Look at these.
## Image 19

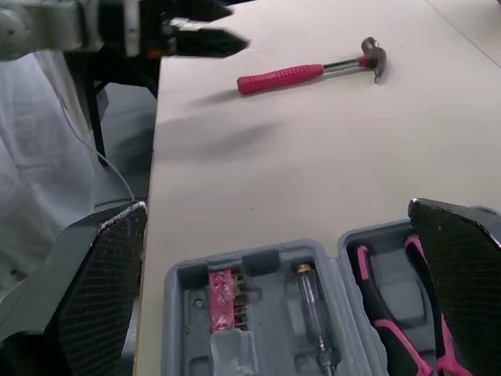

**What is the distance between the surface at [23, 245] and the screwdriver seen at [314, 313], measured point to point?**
approximately 80.2 cm

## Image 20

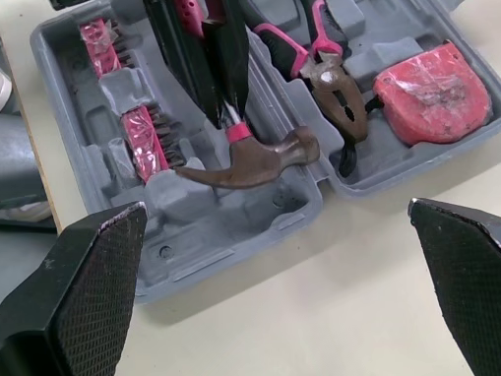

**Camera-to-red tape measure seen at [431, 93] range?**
approximately 22.3 cm

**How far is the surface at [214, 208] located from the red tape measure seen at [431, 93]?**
approximately 14.2 cm

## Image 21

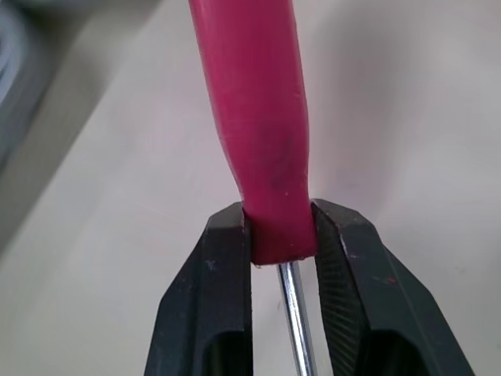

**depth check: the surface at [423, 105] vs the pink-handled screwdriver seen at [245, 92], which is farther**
the surface at [423, 105]

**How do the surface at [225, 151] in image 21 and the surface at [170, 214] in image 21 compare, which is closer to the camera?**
the surface at [225, 151] in image 21

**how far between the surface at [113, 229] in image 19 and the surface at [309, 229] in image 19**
approximately 25.3 cm

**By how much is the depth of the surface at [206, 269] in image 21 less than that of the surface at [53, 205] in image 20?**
16.7 cm

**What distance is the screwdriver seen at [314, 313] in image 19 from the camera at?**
approximately 25.9 cm

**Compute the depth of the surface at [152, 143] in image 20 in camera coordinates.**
approximately 22.9 cm

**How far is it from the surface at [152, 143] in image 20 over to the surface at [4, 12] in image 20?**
approximately 17.7 cm

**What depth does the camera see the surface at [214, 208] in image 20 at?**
approximately 22.1 cm

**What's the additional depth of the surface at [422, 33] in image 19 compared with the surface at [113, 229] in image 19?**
approximately 41.1 cm

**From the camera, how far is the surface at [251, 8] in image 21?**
approximately 7.2 cm

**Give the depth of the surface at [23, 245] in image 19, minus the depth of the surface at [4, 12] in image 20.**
55.8 cm

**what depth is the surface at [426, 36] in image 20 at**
approximately 24.9 cm

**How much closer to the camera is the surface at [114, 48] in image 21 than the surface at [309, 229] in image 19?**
19.1 cm

